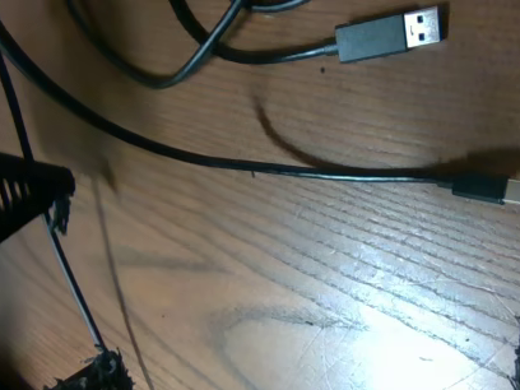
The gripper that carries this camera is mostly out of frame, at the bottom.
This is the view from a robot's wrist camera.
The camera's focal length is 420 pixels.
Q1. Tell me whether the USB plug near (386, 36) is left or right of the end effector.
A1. right

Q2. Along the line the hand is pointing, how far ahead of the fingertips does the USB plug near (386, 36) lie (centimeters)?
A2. 10.3 centimeters

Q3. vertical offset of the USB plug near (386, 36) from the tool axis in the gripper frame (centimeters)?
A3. 7.2 centimeters up

